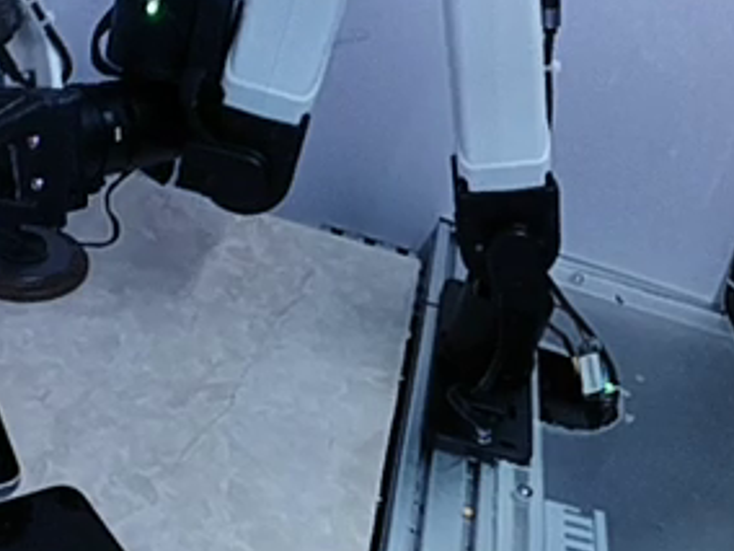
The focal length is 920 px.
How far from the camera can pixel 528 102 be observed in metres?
0.50

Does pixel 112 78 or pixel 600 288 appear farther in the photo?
pixel 600 288

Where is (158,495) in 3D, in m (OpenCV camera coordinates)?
(-0.107, 0.113, 0.453)

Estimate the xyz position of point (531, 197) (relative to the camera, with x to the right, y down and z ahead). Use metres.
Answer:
(0.097, -0.046, 0.533)

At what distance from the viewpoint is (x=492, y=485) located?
0.53m

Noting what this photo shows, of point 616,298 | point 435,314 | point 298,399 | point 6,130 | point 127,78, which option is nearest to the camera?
point 6,130

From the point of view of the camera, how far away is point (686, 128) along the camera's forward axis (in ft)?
2.46

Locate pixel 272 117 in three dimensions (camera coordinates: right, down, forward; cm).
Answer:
(-5.4, -8.9, 51.2)

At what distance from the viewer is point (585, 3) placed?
71.3cm

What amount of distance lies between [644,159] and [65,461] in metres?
0.54

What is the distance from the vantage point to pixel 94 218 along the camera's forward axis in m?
0.67

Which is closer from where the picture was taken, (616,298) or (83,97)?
(83,97)

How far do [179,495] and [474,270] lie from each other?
0.23 metres

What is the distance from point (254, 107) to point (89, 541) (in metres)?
0.25

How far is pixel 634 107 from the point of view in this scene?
2.452 ft

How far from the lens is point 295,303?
64.4cm

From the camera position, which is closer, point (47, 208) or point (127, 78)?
point (47, 208)

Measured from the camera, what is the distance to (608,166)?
77.5 centimetres

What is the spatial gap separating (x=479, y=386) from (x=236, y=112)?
23.2cm

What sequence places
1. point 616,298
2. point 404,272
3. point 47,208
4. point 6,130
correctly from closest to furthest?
1. point 6,130
2. point 47,208
3. point 404,272
4. point 616,298

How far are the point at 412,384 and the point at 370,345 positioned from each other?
0.136 ft

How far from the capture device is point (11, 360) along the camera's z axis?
0.51m

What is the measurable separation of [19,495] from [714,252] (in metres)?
0.63
